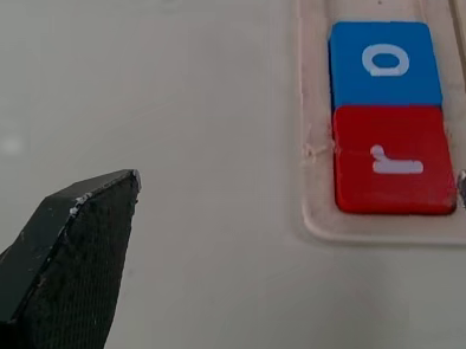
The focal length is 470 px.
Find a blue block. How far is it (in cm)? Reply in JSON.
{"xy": [382, 60], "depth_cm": 14.3}
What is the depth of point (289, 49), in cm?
14.9
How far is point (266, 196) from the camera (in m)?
0.13
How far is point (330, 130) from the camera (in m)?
0.14
